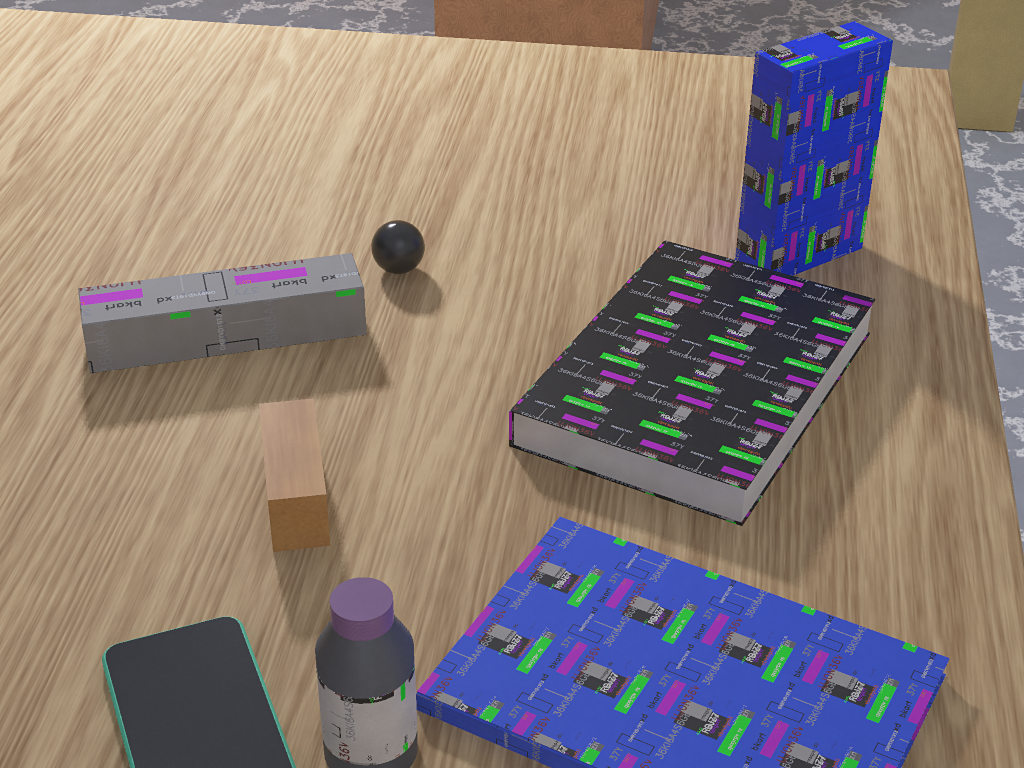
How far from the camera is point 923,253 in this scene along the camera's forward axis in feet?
4.12

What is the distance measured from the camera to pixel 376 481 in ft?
3.41

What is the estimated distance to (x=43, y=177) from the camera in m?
1.34

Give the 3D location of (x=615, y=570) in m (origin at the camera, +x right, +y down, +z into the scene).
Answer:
(0.058, 0.105, 0.956)

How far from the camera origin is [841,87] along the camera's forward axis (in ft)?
3.79

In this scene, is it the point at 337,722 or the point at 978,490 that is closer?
the point at 337,722

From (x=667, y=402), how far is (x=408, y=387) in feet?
0.58

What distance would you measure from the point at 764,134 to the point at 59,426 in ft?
1.67

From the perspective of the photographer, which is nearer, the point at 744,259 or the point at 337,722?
the point at 337,722

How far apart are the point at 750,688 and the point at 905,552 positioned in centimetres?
16.1

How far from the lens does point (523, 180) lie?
1.34m

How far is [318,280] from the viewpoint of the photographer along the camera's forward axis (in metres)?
1.15

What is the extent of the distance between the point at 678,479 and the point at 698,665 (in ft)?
0.49

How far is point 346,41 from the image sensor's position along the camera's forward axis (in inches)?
60.82

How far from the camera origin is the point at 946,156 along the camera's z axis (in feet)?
4.51

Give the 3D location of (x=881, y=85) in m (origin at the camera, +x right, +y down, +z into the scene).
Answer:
(0.256, -0.207, 1.178)

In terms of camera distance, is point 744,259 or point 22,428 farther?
point 744,259
